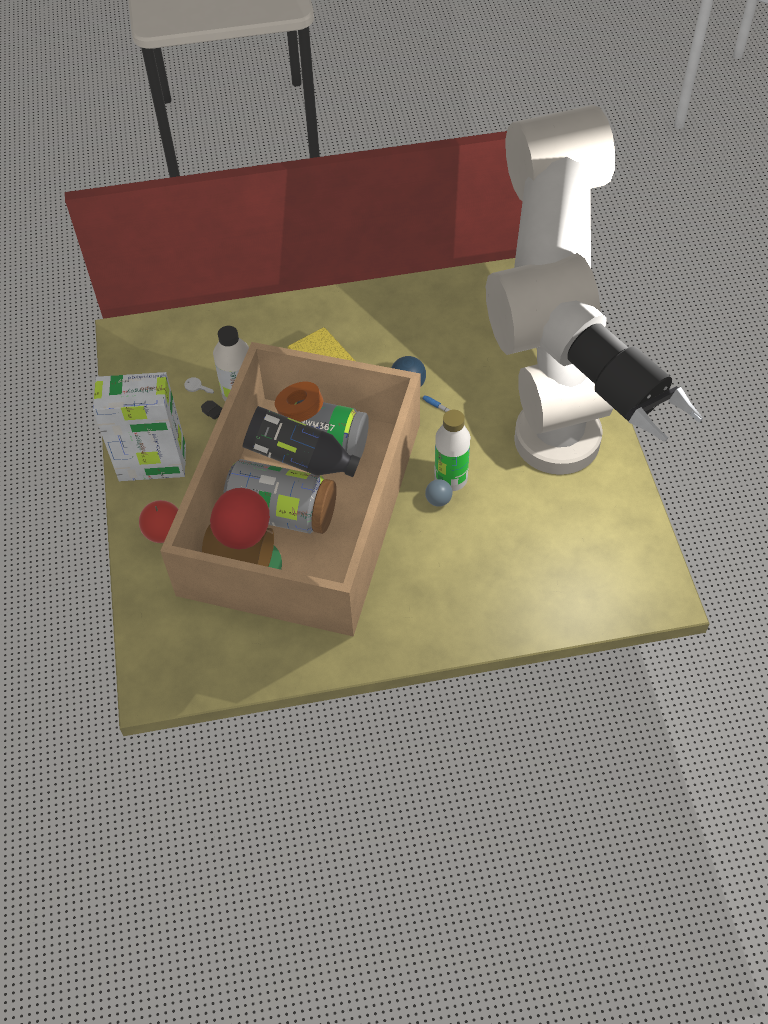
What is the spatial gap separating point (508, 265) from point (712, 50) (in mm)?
1884

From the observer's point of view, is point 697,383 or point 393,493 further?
point 697,383

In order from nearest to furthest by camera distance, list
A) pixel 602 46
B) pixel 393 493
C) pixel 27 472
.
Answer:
pixel 393 493 → pixel 27 472 → pixel 602 46

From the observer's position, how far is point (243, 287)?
6.920 feet

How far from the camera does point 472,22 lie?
3.52 metres

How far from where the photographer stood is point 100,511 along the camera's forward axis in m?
2.54

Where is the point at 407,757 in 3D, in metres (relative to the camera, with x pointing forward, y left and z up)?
(2.211, -0.045, -0.470)

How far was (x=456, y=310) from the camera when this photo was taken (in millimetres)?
1918

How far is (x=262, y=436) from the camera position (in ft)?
5.25

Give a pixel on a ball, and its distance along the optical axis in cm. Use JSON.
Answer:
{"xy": [438, 492], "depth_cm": 167.0}

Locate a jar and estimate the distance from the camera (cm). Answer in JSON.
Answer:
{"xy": [287, 494], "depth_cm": 161.6}

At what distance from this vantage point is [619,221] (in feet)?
9.91

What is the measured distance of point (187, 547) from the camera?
1.59 m

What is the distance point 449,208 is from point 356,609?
83.8 centimetres

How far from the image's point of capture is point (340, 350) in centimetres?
182.1

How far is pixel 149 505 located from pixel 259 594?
0.743ft

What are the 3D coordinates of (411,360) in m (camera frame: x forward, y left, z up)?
(1.785, -0.043, 0.234)

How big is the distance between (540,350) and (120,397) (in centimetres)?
58.8

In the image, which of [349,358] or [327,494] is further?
[349,358]
